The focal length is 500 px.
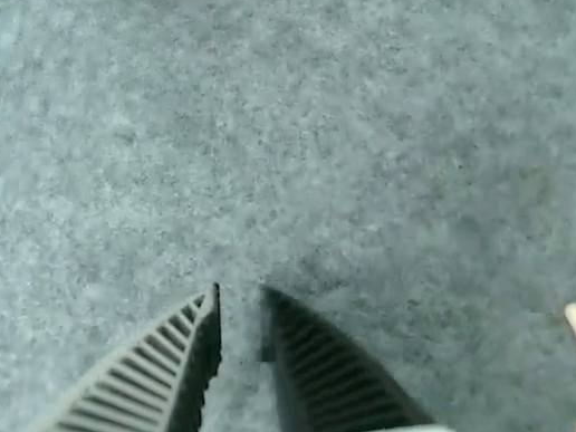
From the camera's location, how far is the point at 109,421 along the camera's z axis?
0.08 meters

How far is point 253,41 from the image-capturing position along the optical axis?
18.4cm

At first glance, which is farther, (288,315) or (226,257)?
(226,257)

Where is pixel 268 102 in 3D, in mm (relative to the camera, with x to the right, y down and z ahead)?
(-7, -41, 180)

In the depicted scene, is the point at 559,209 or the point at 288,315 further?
the point at 559,209

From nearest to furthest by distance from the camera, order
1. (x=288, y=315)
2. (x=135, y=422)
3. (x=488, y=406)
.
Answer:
(x=135, y=422) → (x=288, y=315) → (x=488, y=406)

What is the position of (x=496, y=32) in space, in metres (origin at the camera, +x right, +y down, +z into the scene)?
(0.077, -0.068, 0.189)

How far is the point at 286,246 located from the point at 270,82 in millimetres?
60

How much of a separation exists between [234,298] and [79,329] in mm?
51

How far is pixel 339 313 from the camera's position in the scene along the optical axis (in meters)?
0.17

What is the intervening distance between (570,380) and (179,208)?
0.14 meters

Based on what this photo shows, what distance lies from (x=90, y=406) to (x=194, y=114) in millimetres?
116

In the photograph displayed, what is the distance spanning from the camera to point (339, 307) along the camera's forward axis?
6.60 inches

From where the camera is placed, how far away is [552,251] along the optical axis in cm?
17.4

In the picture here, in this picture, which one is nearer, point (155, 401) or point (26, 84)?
point (155, 401)

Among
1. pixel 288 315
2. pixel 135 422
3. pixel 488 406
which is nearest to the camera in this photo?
pixel 135 422

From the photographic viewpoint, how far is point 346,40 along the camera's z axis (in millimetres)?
186

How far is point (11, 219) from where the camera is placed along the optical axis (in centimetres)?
16.8

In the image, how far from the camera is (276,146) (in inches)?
6.97

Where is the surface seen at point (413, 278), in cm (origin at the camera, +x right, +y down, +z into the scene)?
(4.2, 2.1, 17.0)

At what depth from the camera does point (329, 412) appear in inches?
3.36

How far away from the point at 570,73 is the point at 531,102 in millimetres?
19

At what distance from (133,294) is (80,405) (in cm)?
8.3
